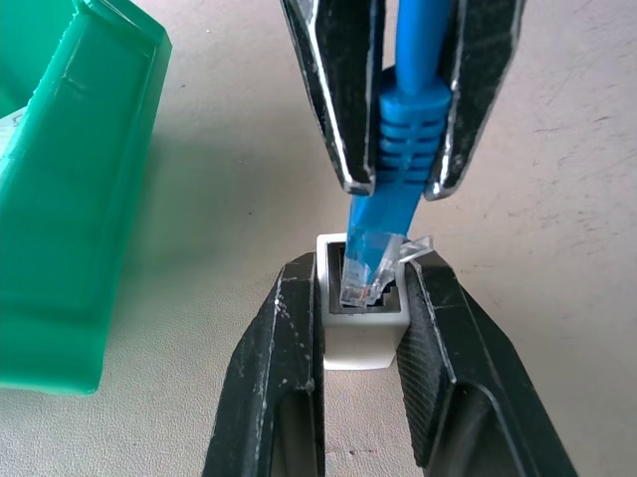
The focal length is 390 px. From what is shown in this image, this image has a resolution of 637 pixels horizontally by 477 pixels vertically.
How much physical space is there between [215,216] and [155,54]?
5.7 centimetres

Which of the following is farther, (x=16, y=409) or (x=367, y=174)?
(x=16, y=409)

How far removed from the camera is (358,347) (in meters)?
0.087

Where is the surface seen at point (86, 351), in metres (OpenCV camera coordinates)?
(-0.047, 0.022, 0.077)

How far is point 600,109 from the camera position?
14.3cm

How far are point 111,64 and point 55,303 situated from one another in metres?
0.073

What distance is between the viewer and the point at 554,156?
0.133 metres

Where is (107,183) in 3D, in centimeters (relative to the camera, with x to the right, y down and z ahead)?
(-5.3, -1.4, 9.6)

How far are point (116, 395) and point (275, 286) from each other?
2.16 inches

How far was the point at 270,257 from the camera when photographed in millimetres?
117

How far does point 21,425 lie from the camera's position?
95mm

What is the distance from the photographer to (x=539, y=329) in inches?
3.95

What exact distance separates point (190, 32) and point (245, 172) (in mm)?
98

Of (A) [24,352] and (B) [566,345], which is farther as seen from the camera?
(B) [566,345]

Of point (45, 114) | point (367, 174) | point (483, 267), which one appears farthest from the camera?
point (483, 267)

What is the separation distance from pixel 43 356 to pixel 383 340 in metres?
0.066

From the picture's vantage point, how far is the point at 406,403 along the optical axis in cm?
8.6

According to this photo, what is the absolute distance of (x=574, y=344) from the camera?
0.098 metres

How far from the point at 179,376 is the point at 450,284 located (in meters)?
0.071

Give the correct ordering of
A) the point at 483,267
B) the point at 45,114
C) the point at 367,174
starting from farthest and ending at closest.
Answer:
the point at 483,267 → the point at 45,114 → the point at 367,174

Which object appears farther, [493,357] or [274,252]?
[274,252]

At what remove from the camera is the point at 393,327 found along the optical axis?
7.9 cm

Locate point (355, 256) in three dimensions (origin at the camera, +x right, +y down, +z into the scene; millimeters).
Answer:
(6, 3, 69)
